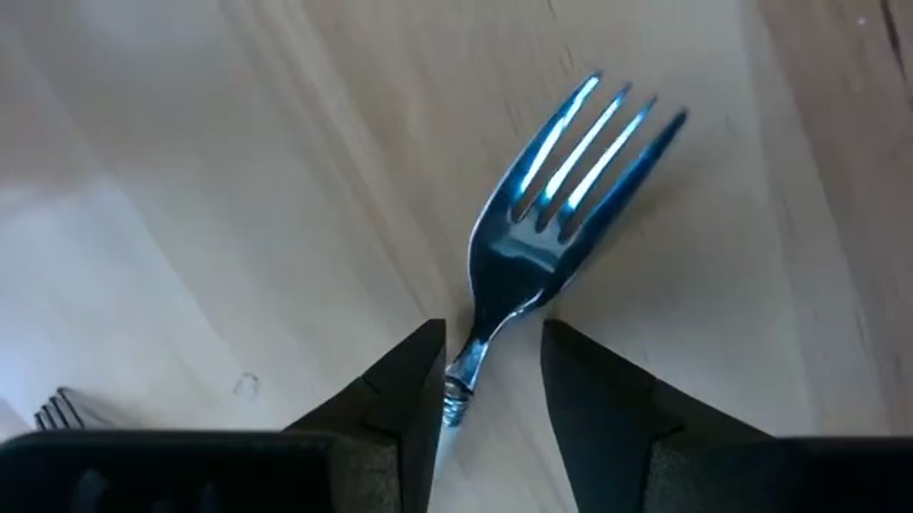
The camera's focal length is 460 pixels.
camera depth of the fork at [528, 250] ... 9.3 cm
shift to point the gripper at the fork at [528, 250] ... right: 0.4 cm / up: 2.6 cm
